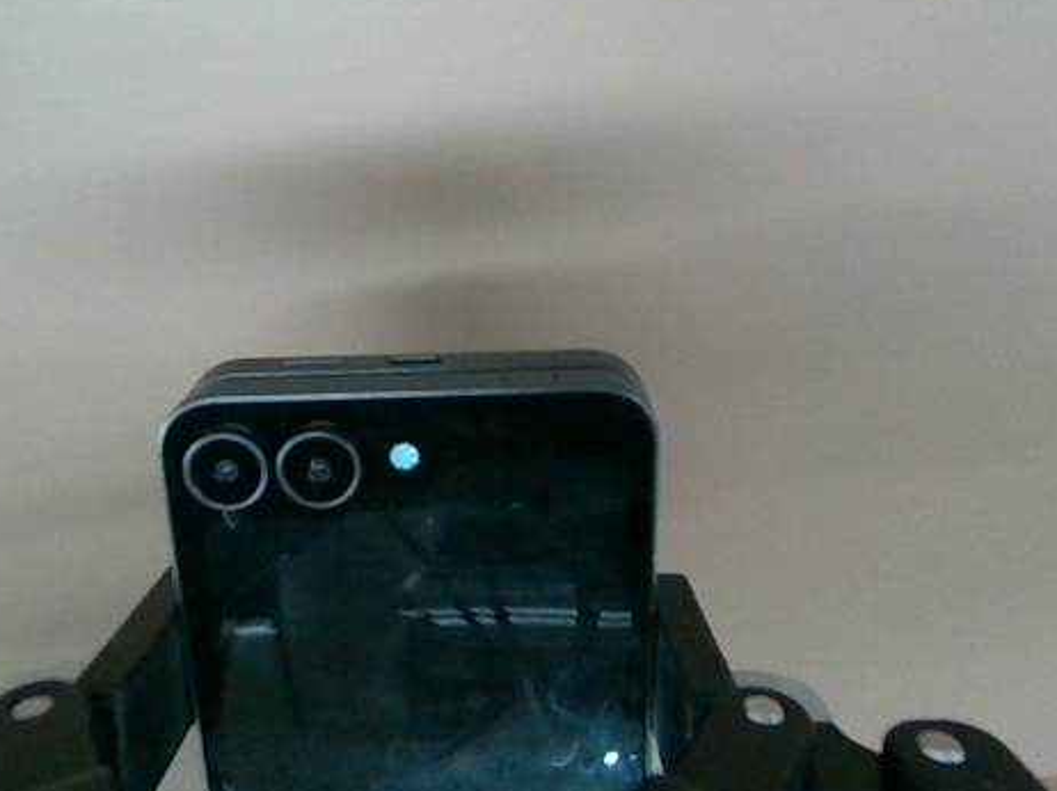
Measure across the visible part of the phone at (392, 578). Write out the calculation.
Actual size ≈ 7.2 cm
Endpoints: (177, 578), (653, 578)
Size in pixels = 653 − 177 = 476 px
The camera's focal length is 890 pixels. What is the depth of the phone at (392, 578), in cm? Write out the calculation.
Distance from the camera = focal length × actual size ÷ size in pixels = 890 × 7.2 ÷ 476 = 13.5 cm
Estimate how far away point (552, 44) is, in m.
0.249
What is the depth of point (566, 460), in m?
0.128
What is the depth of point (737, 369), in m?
0.278
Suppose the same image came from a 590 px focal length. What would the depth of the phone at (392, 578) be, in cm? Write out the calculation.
Distance from the camera = focal length × actual size ÷ size in pixels = 590 × 7.2 ÷ 476 = 8.9 cm
